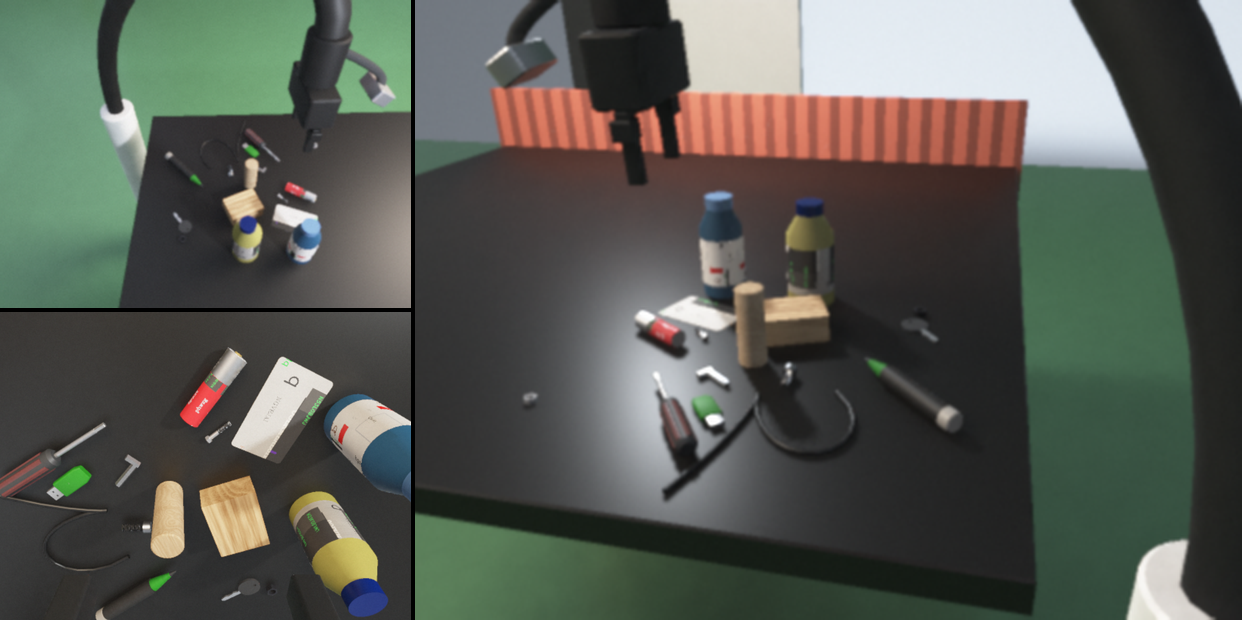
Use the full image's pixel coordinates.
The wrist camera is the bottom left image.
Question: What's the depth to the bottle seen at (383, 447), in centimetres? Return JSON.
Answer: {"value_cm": 21.0}

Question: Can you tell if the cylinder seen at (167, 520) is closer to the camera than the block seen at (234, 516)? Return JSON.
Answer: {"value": true}

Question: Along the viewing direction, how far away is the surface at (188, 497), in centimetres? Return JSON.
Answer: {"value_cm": 31.6}

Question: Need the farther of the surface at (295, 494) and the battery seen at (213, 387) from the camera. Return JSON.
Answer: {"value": "surface at (295, 494)"}

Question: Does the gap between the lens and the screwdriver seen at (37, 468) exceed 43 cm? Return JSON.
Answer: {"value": false}

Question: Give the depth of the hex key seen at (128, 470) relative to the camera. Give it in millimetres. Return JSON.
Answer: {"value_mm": 288}

